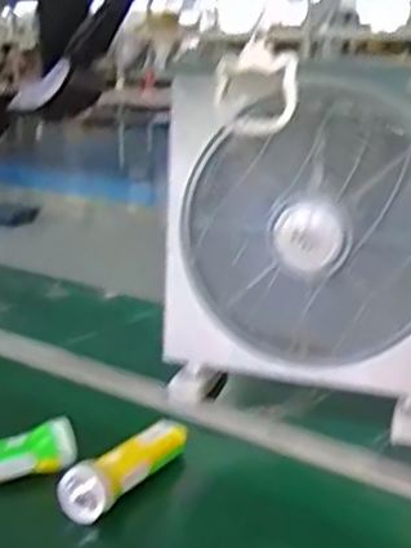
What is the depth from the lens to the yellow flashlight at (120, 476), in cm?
82.1
